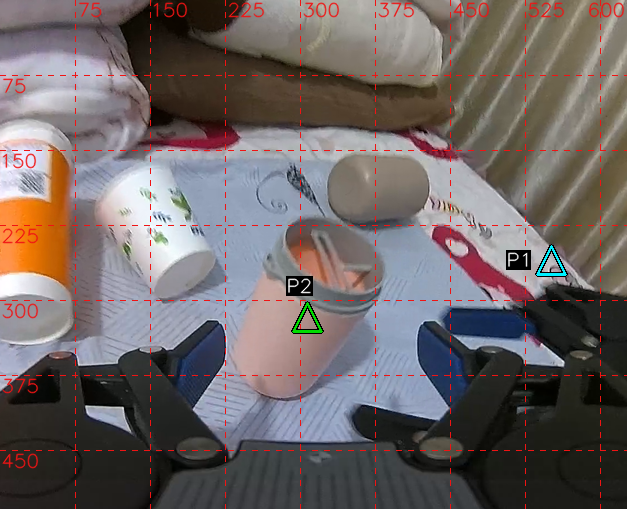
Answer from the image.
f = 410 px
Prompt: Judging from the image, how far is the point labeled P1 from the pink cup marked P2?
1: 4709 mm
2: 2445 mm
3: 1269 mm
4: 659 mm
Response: 4

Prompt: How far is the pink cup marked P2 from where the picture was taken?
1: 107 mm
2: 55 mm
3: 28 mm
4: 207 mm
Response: 4

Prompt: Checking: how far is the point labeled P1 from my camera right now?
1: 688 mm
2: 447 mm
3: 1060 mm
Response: 1

